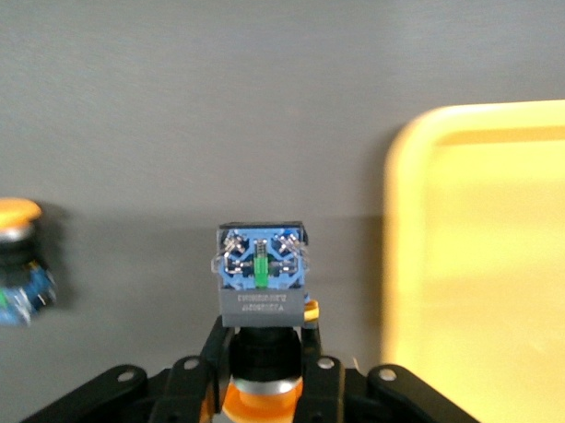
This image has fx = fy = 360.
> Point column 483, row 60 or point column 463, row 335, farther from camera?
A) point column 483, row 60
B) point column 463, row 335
B)
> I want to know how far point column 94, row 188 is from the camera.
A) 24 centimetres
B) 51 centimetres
A)
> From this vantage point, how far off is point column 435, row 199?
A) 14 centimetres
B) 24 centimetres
B)
